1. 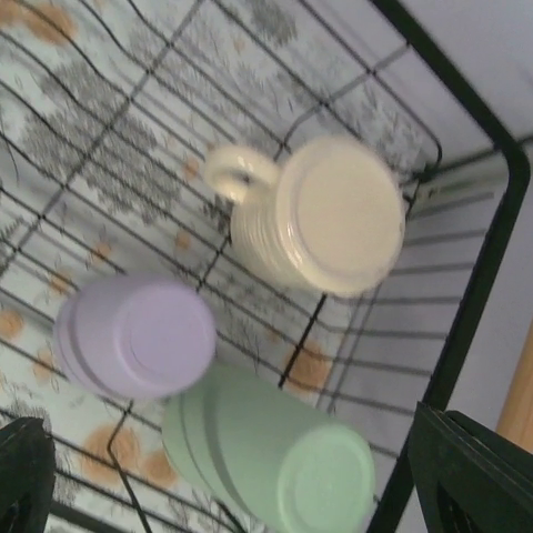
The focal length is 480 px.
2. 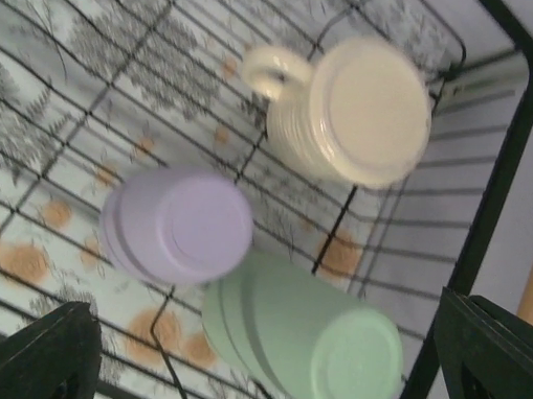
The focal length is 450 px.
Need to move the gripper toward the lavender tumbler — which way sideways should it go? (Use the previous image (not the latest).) Left.
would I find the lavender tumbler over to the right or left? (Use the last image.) Left.
